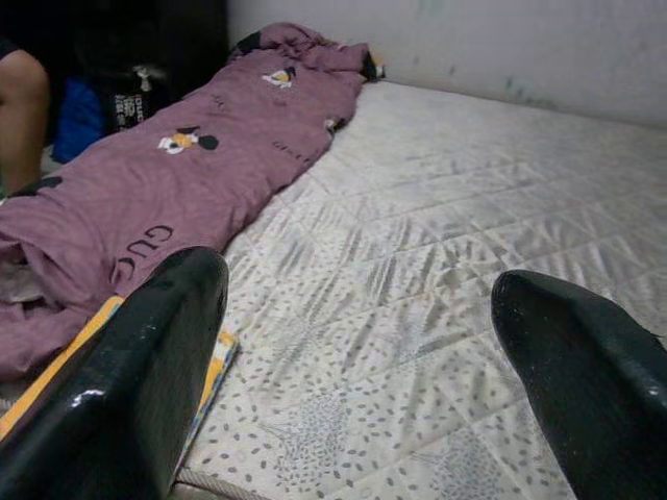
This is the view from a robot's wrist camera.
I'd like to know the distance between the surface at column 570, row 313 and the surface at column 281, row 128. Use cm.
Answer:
About 96.5 centimetres apart.
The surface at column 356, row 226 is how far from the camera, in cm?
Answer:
About 73.5 centimetres from the camera.
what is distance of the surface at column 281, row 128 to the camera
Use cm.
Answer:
Roughly 97.9 centimetres.
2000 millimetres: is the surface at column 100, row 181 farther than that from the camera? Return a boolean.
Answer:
False
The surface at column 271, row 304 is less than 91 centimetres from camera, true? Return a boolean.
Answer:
True
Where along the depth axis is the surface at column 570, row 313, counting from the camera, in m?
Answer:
Roughly 0.073 metres.
